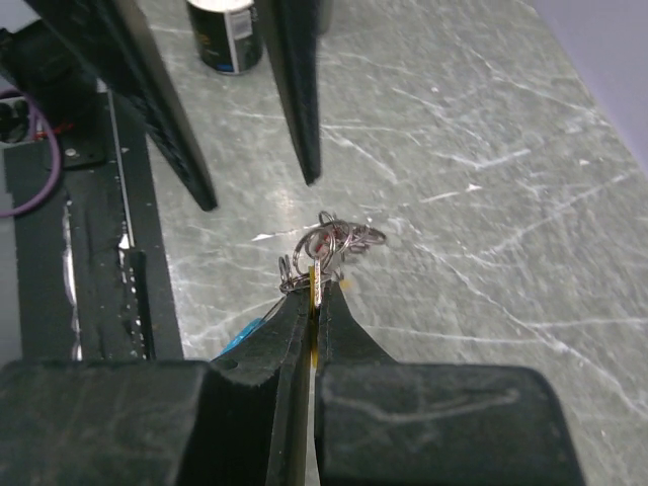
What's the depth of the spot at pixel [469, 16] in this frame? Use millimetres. The spot at pixel [469, 16] sits 701 millimetres from the camera.
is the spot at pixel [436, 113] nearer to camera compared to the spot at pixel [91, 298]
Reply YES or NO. NO.
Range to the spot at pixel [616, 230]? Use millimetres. Looking through the camera, the spot at pixel [616, 230] is about 565 millimetres away.
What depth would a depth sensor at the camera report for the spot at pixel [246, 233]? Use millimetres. The camera sees the spot at pixel [246, 233] at a depth of 494 millimetres.
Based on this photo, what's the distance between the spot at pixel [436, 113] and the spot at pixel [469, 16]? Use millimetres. Measured in 3D, the distance from the spot at pixel [436, 113] to the spot at pixel [469, 16] is 241 millimetres.
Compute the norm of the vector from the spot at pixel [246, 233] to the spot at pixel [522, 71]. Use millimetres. Going straight from the spot at pixel [246, 233] to the spot at pixel [522, 71] covers 537 millimetres.
